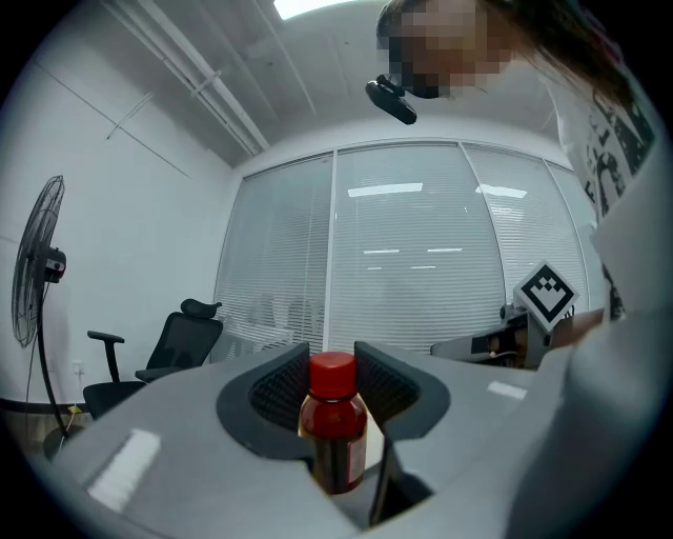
farthest of the point at (203,166) and the point at (346,235): the point at (203,166)
farthest of the point at (332,176) and the point at (431,296): the point at (332,176)
farthest of the point at (278,223) and the point at (333,257): the point at (278,223)
the point at (417,130) camera depth: 109.4 centimeters
Euclidean distance the point at (333,257) to the point at (417,130): 144.1 centimeters
